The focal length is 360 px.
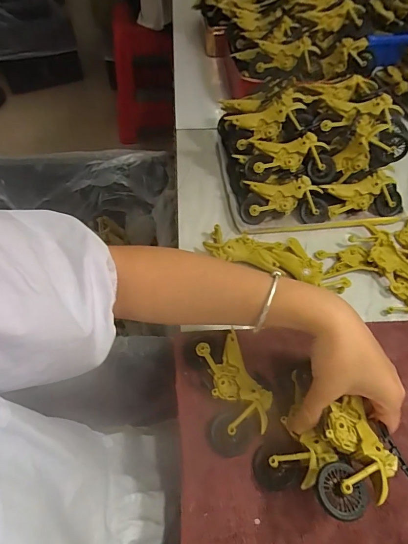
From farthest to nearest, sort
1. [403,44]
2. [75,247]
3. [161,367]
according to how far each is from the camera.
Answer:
1. [403,44]
2. [161,367]
3. [75,247]

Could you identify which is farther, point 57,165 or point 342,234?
point 57,165

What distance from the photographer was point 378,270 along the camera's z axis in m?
0.444

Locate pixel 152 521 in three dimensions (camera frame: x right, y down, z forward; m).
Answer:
(-0.050, 0.240, 0.345)

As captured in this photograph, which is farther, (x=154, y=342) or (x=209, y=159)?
(x=209, y=159)

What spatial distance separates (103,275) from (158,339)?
0.266 metres

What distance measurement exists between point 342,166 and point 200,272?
290 mm

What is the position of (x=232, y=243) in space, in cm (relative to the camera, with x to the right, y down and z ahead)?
(3.6, -3.6, 45.3)

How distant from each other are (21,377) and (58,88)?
7.873 feet

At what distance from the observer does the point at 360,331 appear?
0.273 meters

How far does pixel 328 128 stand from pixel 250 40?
29.0 centimetres

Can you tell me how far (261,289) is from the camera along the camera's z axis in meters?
0.292

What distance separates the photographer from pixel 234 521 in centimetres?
29.4

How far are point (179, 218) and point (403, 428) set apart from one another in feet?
1.190

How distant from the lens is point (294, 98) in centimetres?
49.0

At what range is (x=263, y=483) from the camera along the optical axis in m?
0.307

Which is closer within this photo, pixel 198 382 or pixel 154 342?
pixel 198 382

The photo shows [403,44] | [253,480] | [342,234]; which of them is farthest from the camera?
[403,44]

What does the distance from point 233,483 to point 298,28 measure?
0.666m

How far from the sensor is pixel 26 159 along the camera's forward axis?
718mm

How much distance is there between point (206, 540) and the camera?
0.286 metres

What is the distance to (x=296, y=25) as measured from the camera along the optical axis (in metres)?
0.607

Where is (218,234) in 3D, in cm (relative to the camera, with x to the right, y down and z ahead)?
(2.0, -5.0, 47.6)
